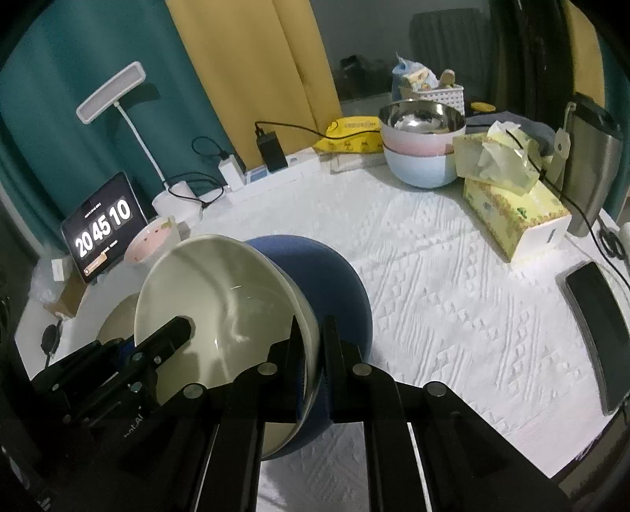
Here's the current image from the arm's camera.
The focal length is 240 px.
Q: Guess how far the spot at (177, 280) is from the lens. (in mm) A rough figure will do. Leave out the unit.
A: 137
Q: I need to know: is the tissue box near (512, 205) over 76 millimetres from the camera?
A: Yes.
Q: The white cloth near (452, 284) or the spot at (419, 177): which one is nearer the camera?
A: white cloth near (452, 284)
